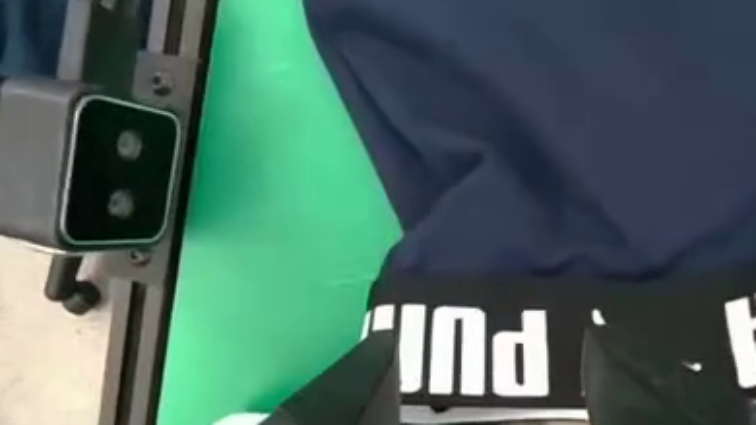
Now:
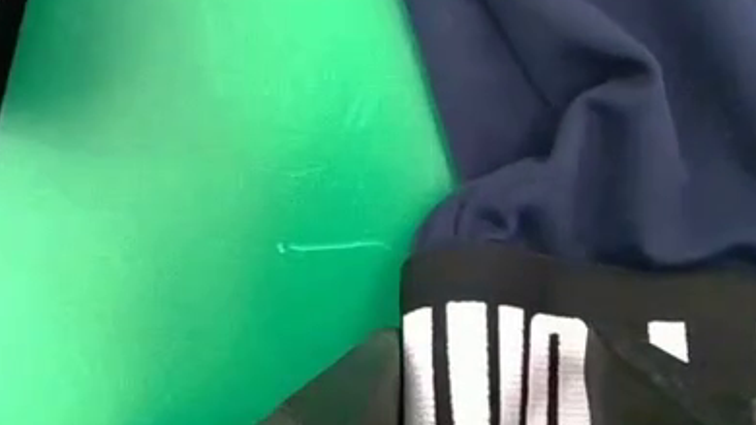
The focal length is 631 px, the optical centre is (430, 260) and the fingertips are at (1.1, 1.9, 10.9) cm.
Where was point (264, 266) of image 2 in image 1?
[316, 296]
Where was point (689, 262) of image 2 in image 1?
[547, 269]
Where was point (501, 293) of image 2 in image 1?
[432, 297]
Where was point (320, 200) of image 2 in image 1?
[339, 256]
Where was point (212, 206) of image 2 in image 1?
[286, 266]
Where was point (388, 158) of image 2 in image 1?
[371, 228]
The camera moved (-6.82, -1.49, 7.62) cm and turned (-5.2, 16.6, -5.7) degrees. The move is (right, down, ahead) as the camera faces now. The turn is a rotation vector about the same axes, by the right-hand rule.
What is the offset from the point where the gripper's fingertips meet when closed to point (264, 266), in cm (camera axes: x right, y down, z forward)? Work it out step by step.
In image 1: (316, 296)
Lens distortion: small
Without the rotation = (316, 296) rotated by (5.2, -16.6, 5.7) degrees = (110, 217)
Shift in x = 110 - 264 = -154 px
Pixels from centre = 110 - 430 = -320 px
Depth = (focal length × move right - pixels from centre × move ahead) / shift = (631 × (-6.82) - (-320) × 7.62) / (-154) = (-4303.42 - (-2438.4)) / (-154) = -1865.02 / (-154) = 12.1 cm
Right of the camera = (x - centre x) × depth / focal length = (264 - 430) × 12.1 / 631 = -3.2 cm
Down from the camera = (y - centre y) × depth / focal length = (266 - 260) × 12.1 / 631 = 0.1 cm
Offset = (right, down, depth) - fingertips = (-3.2, 0.1, 12.1) - (1.1, 1.9, 10.9) = (-4.3, -1.8, 1.2) cm
Between the fingers? no
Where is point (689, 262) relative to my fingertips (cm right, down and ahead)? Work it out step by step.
In image 1: (547, 269)
Lens distortion: small
Without the rotation = (547, 269) rotated by (5.2, -16.6, 5.7) degrees = (364, 214)
Shift in x = 364 - 689 = -325 px
Pixels from centre = 364 - 430 = -66 px
Depth = (focal length × move right - pixels from centre × move ahead) / shift = (631 × (-6.82) - (-66) × 7.62) / (-325) = (-4303.42 - (-502.92)) / (-325) = -3800.5 / (-325) = 11.7 cm
Right of the camera = (x - centre x) × depth / focal length = (689 - 430) × 11.7 / 631 = 4.8 cm
Down from the camera = (y - centre y) × depth / focal length = (262 - 260) × 11.7 / 631 = 0.0 cm
Offset = (right, down, depth) - fingertips = (4.8, 0.0, 11.7) - (1.1, 1.9, 10.9) = (3.7, -1.9, 0.8) cm
Between the fingers? maybe
